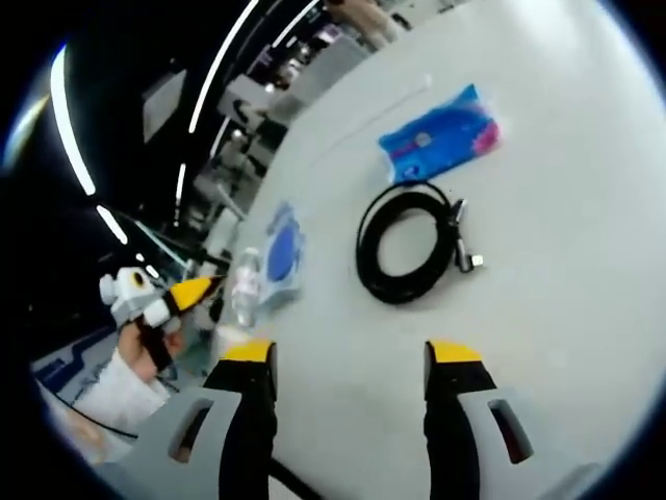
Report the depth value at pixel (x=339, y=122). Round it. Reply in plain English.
The depth of pixel (x=339, y=122) is 48 centimetres.
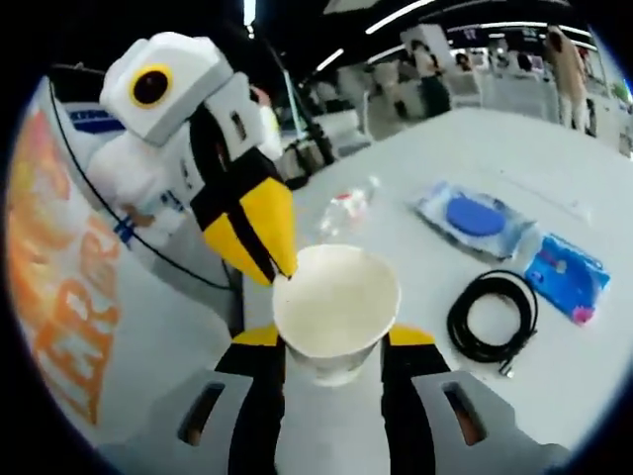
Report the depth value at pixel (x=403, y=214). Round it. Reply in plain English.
The depth of pixel (x=403, y=214) is 37 centimetres.
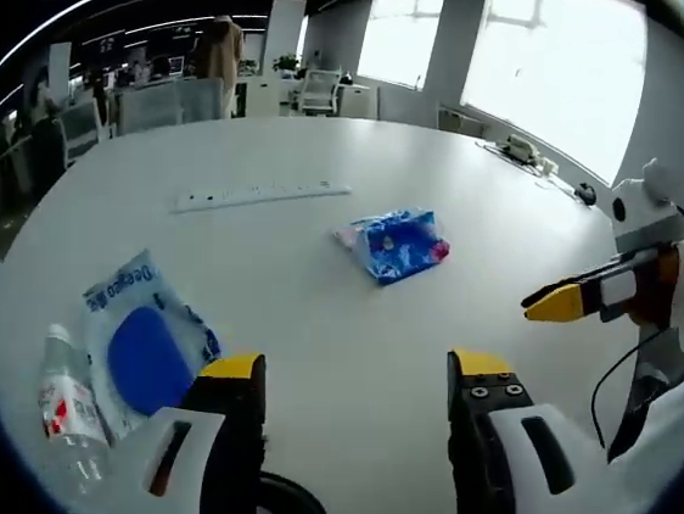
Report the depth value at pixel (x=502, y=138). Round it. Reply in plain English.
The depth of pixel (x=502, y=138) is 187 centimetres.
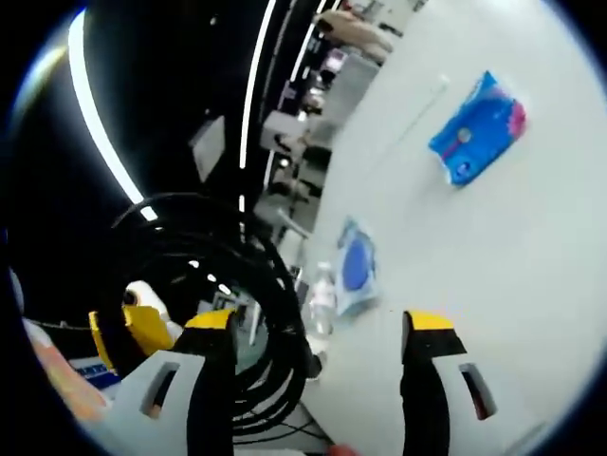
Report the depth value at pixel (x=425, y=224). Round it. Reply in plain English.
The depth of pixel (x=425, y=224) is 23 centimetres.
